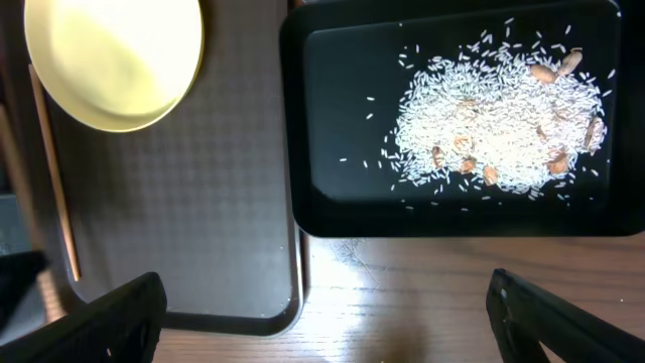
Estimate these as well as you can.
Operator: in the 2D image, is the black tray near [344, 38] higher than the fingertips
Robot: yes
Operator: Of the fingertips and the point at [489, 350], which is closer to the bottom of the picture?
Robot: the point at [489, 350]
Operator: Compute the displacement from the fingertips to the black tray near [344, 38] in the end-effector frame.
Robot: right by 2.0 cm / up by 6.5 cm / forward by 23.6 cm
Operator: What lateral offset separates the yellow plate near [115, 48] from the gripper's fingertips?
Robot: left by 20.2 cm
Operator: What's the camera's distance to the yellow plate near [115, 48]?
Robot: 31.8 cm
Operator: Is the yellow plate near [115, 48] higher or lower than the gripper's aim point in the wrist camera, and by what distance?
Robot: up by 5.6 cm
